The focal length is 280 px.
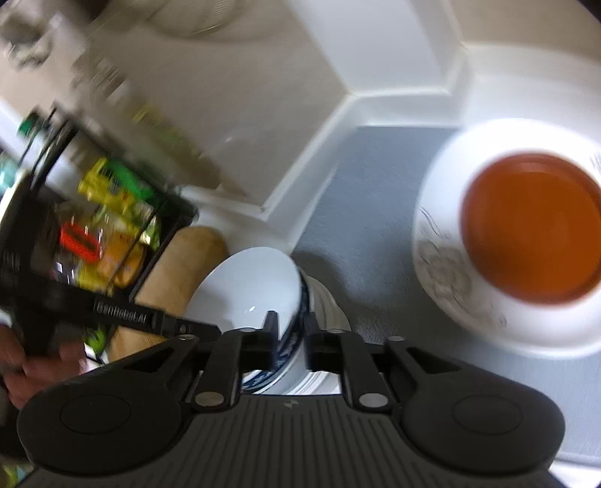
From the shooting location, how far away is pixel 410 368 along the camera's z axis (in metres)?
0.07

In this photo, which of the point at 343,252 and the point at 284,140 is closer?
the point at 343,252

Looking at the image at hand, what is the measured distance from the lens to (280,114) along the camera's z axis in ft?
0.96

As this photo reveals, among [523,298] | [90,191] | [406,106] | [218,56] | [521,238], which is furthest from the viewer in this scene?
[90,191]

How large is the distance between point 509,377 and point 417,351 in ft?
0.40

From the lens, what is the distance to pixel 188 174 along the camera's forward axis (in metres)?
0.44

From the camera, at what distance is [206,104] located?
23.7cm

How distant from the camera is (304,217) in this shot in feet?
1.08

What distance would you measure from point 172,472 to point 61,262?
1.962 ft

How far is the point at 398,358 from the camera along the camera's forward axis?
7.5cm

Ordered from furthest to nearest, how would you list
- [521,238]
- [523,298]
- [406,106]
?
1. [406,106]
2. [521,238]
3. [523,298]

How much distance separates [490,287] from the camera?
0.522ft

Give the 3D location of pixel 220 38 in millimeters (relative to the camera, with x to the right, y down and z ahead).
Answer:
(-75, -217, 217)

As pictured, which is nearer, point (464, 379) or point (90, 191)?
point (464, 379)

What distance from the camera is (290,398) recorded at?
5.9cm

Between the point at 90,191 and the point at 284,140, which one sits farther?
the point at 90,191

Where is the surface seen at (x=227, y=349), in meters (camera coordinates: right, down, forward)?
(-0.021, 0.030, 0.082)

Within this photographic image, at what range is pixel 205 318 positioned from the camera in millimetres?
190

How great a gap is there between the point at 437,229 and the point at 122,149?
516 mm

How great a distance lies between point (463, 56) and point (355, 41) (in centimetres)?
16.6

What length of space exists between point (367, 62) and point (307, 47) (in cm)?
7.7

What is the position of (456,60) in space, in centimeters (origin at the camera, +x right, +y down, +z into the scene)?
(21.5, -25.5, 26.1)

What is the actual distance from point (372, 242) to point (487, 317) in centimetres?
13.4
